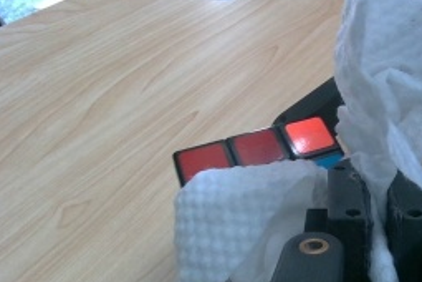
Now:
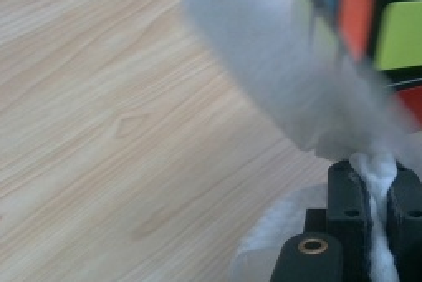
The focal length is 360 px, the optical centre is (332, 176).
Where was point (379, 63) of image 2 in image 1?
moved
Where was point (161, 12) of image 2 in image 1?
[101, 93]
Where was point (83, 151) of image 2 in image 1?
[26, 246]
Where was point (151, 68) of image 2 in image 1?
[92, 152]
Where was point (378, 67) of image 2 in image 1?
moved
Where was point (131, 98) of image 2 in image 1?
[73, 185]
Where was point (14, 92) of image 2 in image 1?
out of view
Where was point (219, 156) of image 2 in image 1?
[161, 234]
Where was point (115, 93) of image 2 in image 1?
[57, 182]
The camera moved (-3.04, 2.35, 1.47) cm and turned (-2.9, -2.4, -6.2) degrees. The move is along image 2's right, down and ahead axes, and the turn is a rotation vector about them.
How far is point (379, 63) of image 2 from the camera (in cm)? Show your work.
Same point in image 1: it moved, so can't triangulate
Depth ≈ 7.5 cm
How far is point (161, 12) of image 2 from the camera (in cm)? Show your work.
Same point in image 1: (101, 93)
Lens distortion: small
Corrected for the turn = (101, 93) rotated by (2.9, 2.4, 6.2) degrees = (130, 52)
Shift in y = 52 - 12 = 40 px
Pixels from centre = 52 - 176 = -124 px
Depth = (focal length · move down - pixels from centre · move ahead) / shift = (360 · 2.35 - (-124) · 1.47) / 40 = (846 - (-182.28)) / 40 = 1028.28 / 40 = 25.7 cm
